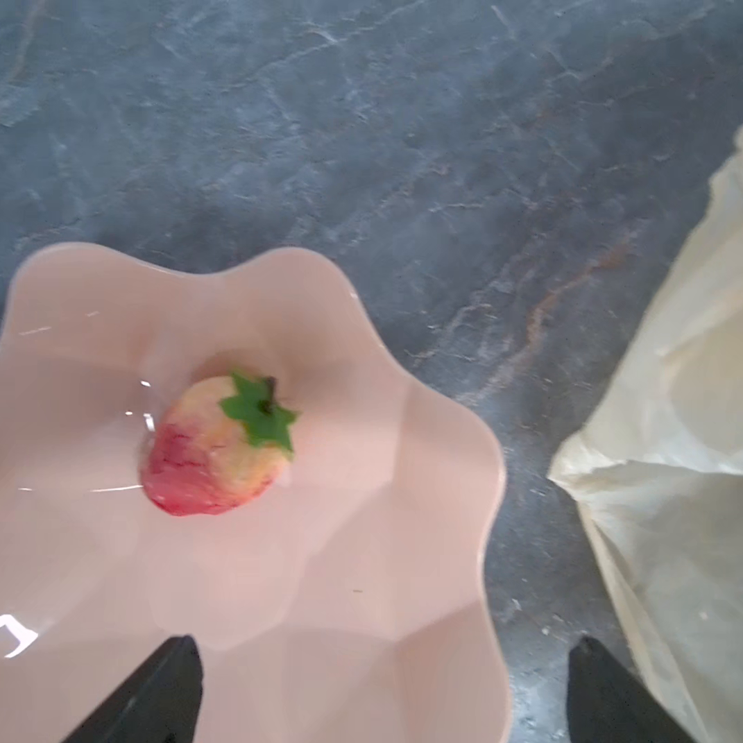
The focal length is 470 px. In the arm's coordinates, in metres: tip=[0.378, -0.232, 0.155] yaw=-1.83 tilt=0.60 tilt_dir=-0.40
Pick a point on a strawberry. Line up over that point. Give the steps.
Strawberry: at (220, 452)
Spot straight below the gripper: (348, 554)
Offset right in the picture ≈ -0.051 m
Offset up in the picture ≈ 0.043 m
Picture right, in the arm's axes = (cos(yaw), sin(yaw)) = (cos(-1.83), sin(-1.83)) = (-0.256, -0.967)
Picture up, in the arm's axes = (-sin(yaw), cos(yaw)) = (0.967, -0.256)
Move = offset right × picture right + offset up × picture up = -0.051 × (-0.256, -0.967) + 0.043 × (0.967, -0.256) = (0.055, 0.038) m
Target = tip + move = (0.378, -0.232) + (0.055, 0.038) = (0.433, -0.194) m
Length of the move = √(0.055² + 0.038²) = 0.067 m
Already lined up (within 0.02 m)? 0.067 ≥ 0.02, so no
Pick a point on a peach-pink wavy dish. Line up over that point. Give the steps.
Peach-pink wavy dish: at (35, 576)
Spot straight below the gripper: (348, 554)
Offset right in the picture ≈ -0.136 m
Offset up in the picture ≈ -0.005 m
Picture right, in the arm's axes = (cos(yaw), sin(yaw)) = (cos(-1.83), sin(-1.83)) = (-0.256, -0.967)
Picture up, in the arm's axes = (-sin(yaw), cos(yaw)) = (0.967, -0.256)
Move = offset right × picture right + offset up × picture up = -0.136 × (-0.256, -0.967) + (-0.005) × (0.967, -0.256) = (0.030, 0.133) m
Target = tip + move = (0.378, -0.232) + (0.030, 0.133) = (0.408, -0.099) m
Length of the move = √(0.030² + 0.133²) = 0.136 m
Already lined up (within 0.02 m)? 0.136 ≥ 0.02, so no
